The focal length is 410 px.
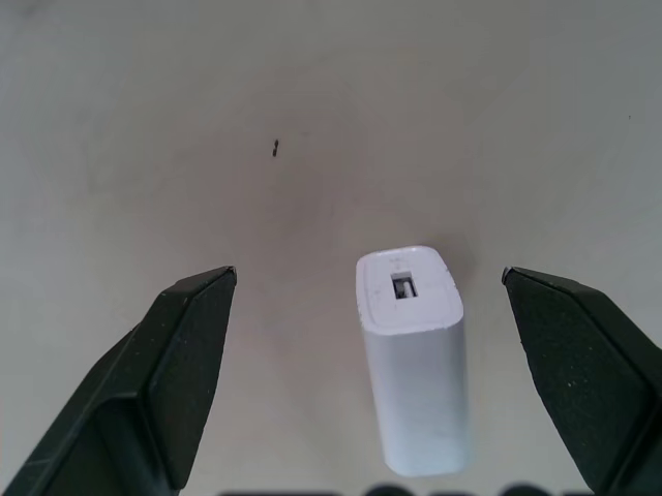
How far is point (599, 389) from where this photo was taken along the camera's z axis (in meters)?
0.07

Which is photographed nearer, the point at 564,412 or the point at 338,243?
the point at 564,412

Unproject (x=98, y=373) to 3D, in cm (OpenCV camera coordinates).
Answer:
(-3.5, 1.9, 6.2)

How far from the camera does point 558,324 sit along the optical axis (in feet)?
0.27

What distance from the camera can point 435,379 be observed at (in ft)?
0.31

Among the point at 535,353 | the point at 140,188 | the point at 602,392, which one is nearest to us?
the point at 602,392

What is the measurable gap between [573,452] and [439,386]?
0.094 feet

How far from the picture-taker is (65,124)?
0.340 feet

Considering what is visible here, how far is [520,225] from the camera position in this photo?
4.49 inches

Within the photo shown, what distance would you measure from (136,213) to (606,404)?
116mm

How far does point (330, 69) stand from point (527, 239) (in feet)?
0.23

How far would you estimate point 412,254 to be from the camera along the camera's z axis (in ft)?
0.37

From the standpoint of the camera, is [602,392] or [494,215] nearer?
[602,392]

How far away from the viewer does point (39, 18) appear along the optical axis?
9.2 centimetres

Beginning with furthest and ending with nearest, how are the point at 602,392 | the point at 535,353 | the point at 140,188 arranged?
the point at 140,188 → the point at 535,353 → the point at 602,392

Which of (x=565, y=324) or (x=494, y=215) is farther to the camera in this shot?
(x=494, y=215)

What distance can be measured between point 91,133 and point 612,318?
0.405 feet

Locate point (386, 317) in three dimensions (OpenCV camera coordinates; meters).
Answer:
(0.013, 0.016, 0.095)

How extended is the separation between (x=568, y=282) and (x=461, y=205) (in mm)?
36

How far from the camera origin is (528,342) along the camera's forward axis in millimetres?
94

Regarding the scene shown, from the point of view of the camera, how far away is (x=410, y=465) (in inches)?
4.20

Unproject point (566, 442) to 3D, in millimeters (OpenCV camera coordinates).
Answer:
(46, 38, 79)

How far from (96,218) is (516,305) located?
115mm
